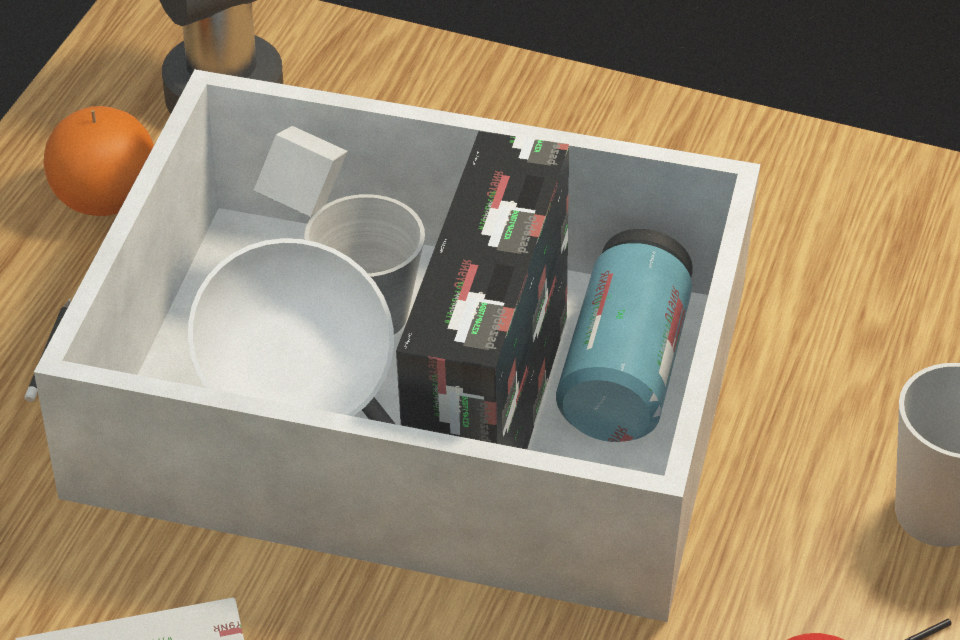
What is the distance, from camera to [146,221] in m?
1.456

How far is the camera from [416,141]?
152.1cm

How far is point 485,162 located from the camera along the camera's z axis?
1.411 metres

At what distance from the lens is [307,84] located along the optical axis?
5.643 feet

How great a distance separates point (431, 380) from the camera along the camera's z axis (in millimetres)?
1303

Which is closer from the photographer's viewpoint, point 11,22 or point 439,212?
point 439,212

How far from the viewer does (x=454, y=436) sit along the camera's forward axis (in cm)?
130.5

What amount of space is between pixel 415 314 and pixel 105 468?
23.2cm

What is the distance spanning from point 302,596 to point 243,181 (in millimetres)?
355

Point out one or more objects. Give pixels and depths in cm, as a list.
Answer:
- cube (300, 170): 146.8 cm
- box (491, 297): 132.4 cm

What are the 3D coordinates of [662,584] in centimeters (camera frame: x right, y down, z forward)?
(11.1, 16.1, 133.5)

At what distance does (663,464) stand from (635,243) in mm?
155

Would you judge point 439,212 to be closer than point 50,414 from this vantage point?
No

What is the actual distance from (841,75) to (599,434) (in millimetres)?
1792

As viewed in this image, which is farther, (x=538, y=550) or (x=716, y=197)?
(x=716, y=197)

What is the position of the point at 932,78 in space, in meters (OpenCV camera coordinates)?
(0.644, -0.344, 3.131)

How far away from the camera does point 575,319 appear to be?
1.538 meters

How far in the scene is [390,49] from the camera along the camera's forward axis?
1.752 meters
